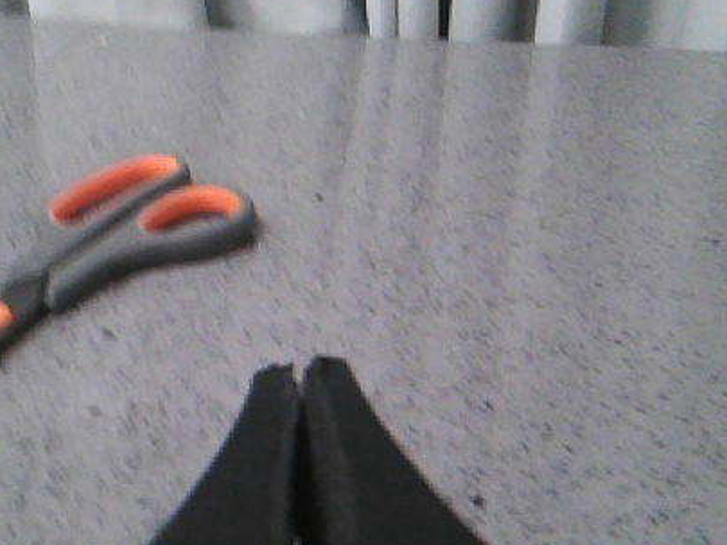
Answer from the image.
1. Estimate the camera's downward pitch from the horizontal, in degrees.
31
